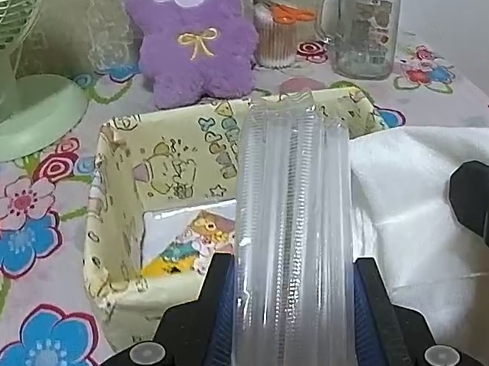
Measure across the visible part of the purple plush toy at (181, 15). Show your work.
Actual size ≈ 12.3 cm
Endpoints: (137, 26), (241, 1)
Size in the image = √((241 − 137)² + (26 − 1)²) = 107 px
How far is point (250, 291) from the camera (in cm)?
10.4
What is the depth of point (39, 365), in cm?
25.2
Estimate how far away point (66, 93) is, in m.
0.51
